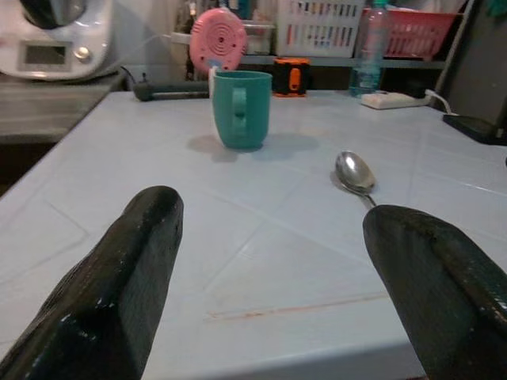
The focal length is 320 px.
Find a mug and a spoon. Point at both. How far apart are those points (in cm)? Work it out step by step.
Mug: pixel (242, 93), depth: about 37.7 cm
Spoon: pixel (354, 174), depth: about 34.5 cm
Gap across the image: about 15.6 cm
Depth gap = 37.7 - 34.5 = 3.2 cm
Straight-line distance = sqrt(gap across the image^2 + depth gap^2) = sqrt(15.6^2 + 3.2^2) = 15.9 cm
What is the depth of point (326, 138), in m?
0.50
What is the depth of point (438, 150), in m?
0.48
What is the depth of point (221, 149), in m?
0.44
